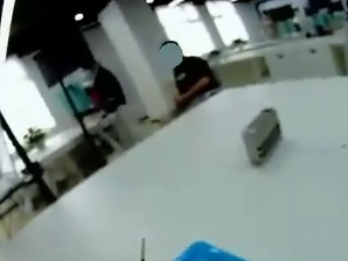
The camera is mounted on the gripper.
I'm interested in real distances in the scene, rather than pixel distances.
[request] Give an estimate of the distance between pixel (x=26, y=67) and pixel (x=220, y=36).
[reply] Approximately 4.46 m
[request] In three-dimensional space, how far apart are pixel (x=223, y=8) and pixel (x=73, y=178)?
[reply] Approximately 5.71 m
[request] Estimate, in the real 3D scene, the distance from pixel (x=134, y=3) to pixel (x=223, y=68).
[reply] Approximately 1.88 m
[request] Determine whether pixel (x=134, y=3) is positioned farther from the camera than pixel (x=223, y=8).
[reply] No
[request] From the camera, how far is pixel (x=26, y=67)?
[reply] Approximately 3.71 m
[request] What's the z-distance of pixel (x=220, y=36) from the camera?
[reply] Approximately 5.94 m
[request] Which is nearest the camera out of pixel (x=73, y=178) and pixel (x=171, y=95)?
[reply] Pixel (x=73, y=178)
